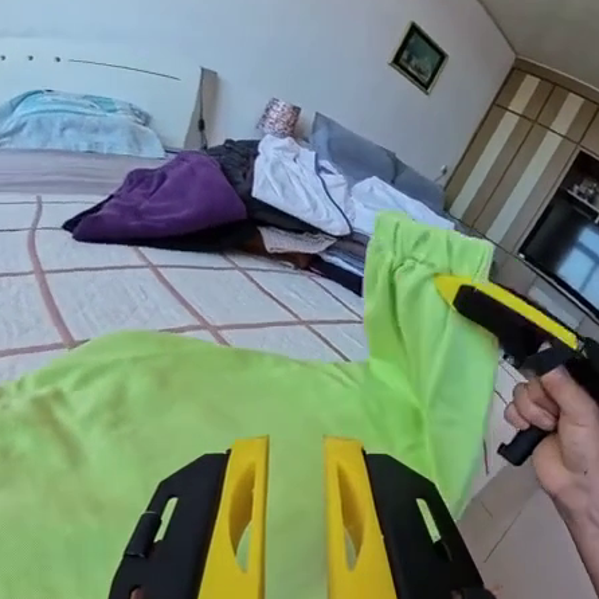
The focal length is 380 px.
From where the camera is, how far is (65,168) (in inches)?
47.42

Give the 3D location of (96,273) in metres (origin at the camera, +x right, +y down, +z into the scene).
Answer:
(-0.319, -0.061, 0.569)

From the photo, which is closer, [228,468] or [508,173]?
[228,468]

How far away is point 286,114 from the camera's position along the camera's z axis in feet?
8.477

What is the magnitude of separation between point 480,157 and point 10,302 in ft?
15.536

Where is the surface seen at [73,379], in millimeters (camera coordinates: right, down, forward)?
(-210, 60, 310)

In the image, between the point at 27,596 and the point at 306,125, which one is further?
the point at 306,125

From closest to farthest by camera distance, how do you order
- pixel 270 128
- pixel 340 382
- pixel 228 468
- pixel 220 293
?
pixel 228 468
pixel 340 382
pixel 220 293
pixel 270 128

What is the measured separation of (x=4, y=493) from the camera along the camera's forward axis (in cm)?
18.9

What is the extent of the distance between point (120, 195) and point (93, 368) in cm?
68.8

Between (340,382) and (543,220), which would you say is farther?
(543,220)

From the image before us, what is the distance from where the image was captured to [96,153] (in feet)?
5.226

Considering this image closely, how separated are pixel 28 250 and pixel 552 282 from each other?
439.5 centimetres

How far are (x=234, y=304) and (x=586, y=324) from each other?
13.486 ft

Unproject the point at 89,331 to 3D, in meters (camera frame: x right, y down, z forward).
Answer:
(-0.257, 0.023, 0.430)

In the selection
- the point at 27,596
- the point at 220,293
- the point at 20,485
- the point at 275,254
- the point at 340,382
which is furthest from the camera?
the point at 275,254

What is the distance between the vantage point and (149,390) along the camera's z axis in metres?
0.337

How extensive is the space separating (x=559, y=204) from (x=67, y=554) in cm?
467.3

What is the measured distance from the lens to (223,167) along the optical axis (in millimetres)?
900

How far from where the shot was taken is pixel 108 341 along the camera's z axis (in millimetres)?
367

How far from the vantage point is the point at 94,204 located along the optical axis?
89.2cm

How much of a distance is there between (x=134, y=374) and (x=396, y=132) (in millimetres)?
3732

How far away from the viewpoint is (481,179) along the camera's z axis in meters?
4.136
